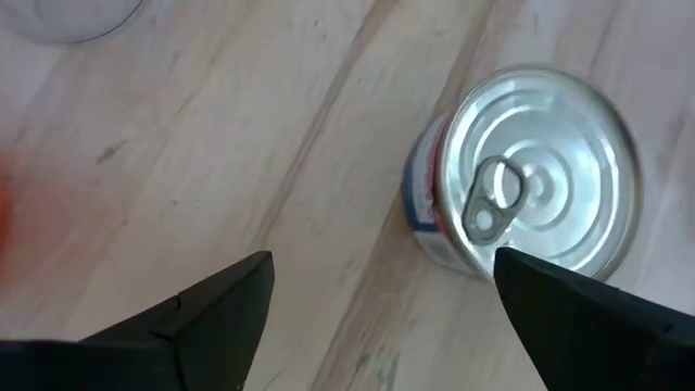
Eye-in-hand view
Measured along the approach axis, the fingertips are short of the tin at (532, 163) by 2.6cm.
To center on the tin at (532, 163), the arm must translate right.
